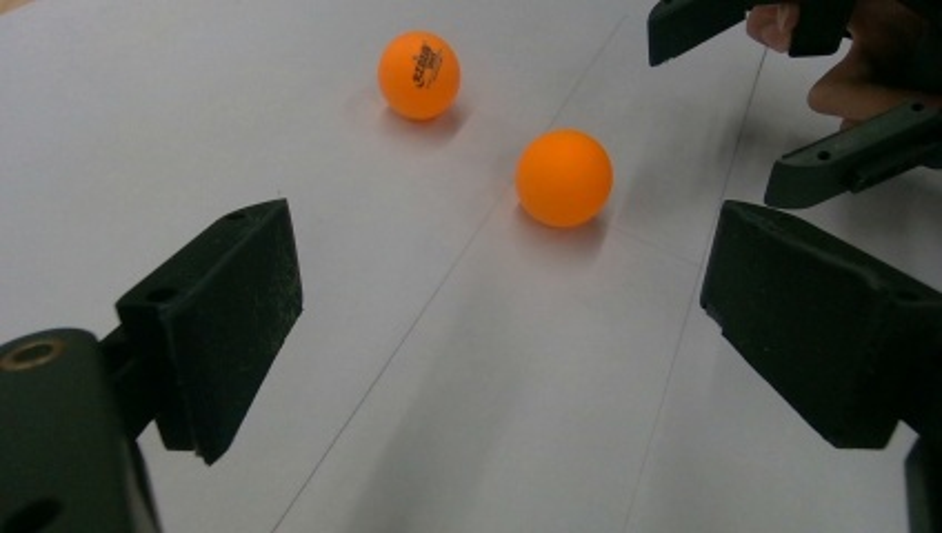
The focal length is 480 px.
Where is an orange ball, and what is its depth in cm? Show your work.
Location: (421, 69)
Opposite edges: (418, 32), (418, 118)
Span in the image = 118 - 32 = 86 px
Physical span ~ 3.8 cm
Distance from the camera = focal length * physical span / span in the image = 480 * 3.8 / 86 = 21.2 cm
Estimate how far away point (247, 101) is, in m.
0.244
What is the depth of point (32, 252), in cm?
18.1
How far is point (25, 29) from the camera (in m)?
0.259
